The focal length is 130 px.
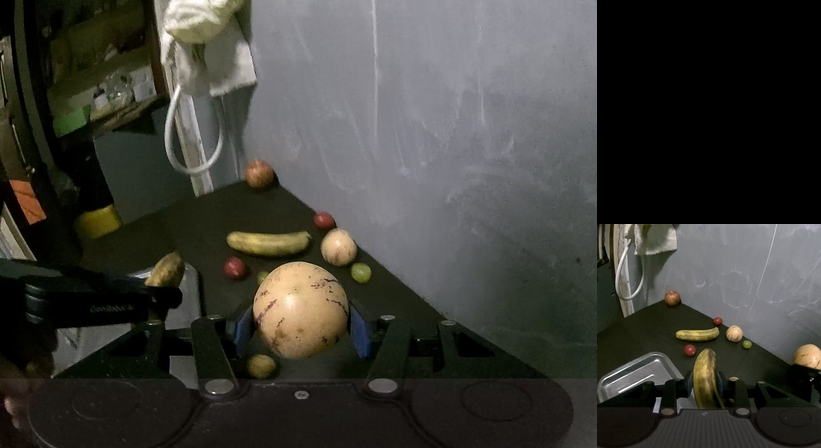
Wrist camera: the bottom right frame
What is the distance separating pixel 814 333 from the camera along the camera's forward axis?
0.28m

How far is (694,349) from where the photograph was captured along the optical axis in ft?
1.07

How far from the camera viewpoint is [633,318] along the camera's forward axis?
0.41m

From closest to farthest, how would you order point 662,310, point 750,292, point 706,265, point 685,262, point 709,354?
point 709,354
point 750,292
point 706,265
point 685,262
point 662,310

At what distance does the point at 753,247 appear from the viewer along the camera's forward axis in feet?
0.89

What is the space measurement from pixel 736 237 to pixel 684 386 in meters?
0.38

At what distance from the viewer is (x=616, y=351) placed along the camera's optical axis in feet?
0.97

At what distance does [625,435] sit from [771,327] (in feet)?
1.34

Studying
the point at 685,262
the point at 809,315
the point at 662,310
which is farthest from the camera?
the point at 662,310

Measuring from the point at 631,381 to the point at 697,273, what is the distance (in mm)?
396

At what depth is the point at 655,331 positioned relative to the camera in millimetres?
381

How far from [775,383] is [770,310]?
0.21m

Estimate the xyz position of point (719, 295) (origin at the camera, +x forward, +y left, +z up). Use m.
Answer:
(0.415, -0.036, 0.138)

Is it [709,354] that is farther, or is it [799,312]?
[799,312]

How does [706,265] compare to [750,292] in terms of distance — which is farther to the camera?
[706,265]

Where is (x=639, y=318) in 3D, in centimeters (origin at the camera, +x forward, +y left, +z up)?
(41.3, 25.2, 6.6)

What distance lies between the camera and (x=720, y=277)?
1.241 feet

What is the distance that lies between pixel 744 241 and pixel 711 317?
29.5 cm

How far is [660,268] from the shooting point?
1.642ft

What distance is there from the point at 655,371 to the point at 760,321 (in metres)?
0.33

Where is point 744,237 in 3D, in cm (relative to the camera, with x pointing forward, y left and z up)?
(26.5, -9.8, 27.3)

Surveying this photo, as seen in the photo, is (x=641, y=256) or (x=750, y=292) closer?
(x=750, y=292)

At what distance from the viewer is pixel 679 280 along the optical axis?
1.572 feet
